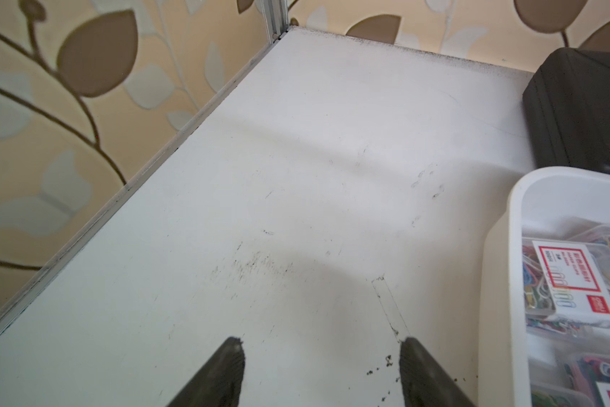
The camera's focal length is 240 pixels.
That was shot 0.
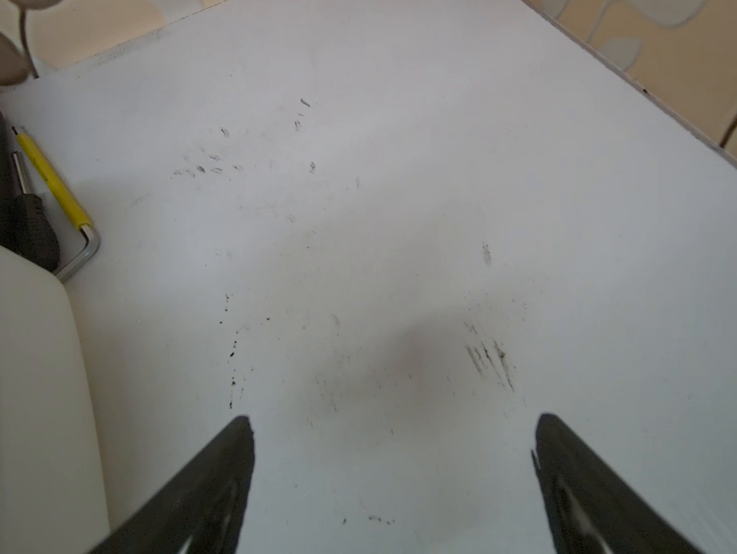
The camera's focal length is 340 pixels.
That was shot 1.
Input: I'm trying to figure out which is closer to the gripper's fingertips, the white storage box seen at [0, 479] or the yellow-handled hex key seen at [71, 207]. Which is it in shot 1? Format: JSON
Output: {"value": "white storage box"}
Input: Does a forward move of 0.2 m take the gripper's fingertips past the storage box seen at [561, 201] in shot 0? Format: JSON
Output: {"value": true}
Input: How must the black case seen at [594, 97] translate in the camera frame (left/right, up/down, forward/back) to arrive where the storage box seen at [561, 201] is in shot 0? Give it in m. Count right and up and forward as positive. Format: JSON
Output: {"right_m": -0.066, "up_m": -0.097, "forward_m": -0.034}
